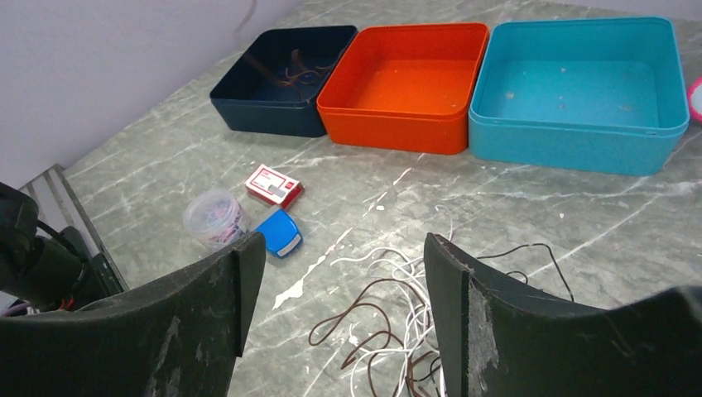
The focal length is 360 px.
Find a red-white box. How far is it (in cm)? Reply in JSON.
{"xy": [269, 184], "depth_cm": 43.9}
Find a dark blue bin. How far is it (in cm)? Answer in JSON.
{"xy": [262, 105], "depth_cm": 47.8}
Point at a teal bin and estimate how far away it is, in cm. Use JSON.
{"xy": [579, 107], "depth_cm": 41.0}
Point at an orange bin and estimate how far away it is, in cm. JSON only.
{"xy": [393, 99], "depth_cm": 50.1}
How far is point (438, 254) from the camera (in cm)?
12.2
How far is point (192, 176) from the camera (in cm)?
51.1
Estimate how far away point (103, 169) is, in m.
0.581
